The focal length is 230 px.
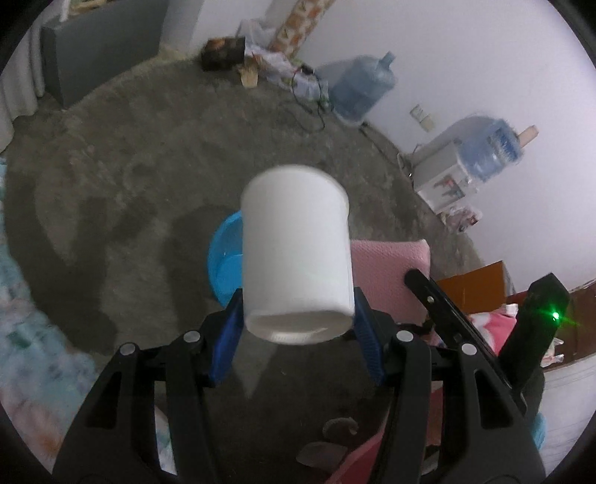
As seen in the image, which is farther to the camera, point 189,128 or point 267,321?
point 189,128

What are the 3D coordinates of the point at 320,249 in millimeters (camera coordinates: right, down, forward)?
(9, 5, 96)

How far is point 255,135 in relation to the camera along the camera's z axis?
0.810 metres

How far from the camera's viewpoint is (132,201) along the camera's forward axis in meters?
0.518

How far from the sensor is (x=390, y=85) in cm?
93.4

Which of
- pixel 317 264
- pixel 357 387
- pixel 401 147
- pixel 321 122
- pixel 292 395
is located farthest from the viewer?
pixel 401 147

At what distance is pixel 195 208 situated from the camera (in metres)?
0.608

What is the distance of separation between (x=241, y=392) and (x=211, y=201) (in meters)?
0.549

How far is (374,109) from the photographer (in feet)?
3.964

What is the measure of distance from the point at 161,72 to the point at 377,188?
3.934 feet

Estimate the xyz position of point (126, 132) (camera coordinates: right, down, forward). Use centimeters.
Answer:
(-59.6, -36.5, 55.9)

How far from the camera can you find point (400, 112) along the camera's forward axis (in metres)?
1.144

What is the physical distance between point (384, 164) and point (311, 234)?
49.26 inches

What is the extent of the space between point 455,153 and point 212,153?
1.248 metres

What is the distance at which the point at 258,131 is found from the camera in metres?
0.823

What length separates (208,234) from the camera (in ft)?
1.978

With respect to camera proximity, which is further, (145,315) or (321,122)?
(321,122)
